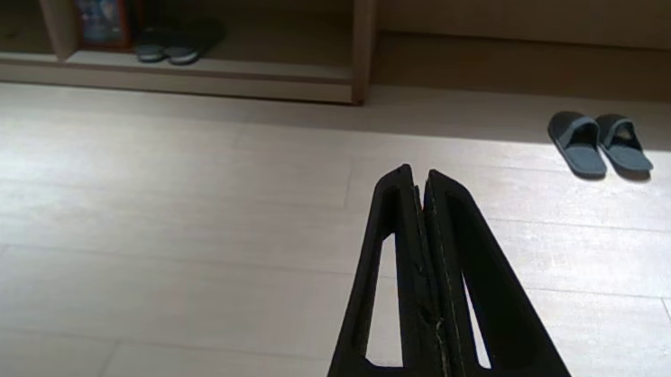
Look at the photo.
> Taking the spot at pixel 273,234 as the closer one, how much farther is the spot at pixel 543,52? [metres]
0.70 m
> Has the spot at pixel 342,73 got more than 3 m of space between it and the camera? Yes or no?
no
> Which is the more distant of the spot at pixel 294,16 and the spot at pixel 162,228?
the spot at pixel 294,16
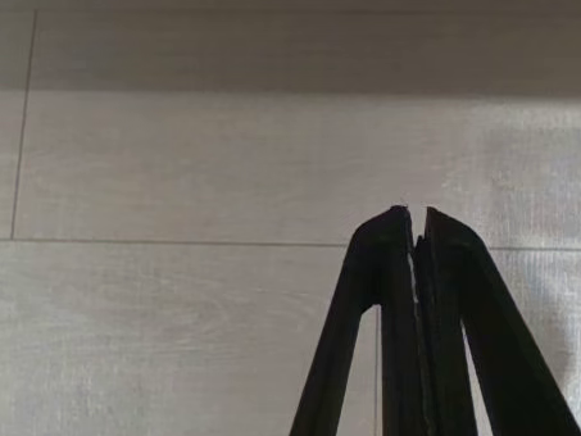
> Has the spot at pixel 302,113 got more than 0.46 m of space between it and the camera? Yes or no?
yes
